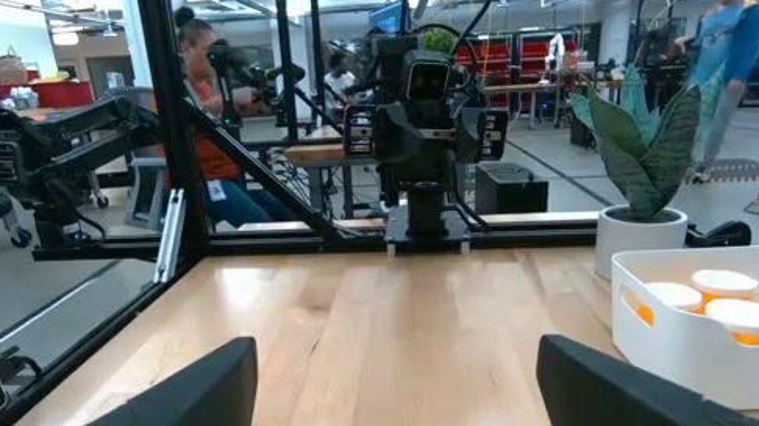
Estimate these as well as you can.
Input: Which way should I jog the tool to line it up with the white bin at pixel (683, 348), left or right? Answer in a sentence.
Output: I'm going with right.
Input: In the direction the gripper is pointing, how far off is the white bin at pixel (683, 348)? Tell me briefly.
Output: 23.3cm.
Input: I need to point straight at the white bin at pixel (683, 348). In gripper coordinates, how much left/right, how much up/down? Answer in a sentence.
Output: Move 22.8cm right and 12.6cm down.
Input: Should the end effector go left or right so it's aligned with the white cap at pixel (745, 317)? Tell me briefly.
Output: Confirmed: right.
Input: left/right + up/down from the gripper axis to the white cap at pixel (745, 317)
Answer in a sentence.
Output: It's 26.7cm right and 10.1cm down.
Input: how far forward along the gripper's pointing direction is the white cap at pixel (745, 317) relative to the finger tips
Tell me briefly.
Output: Around 23.3cm forward.
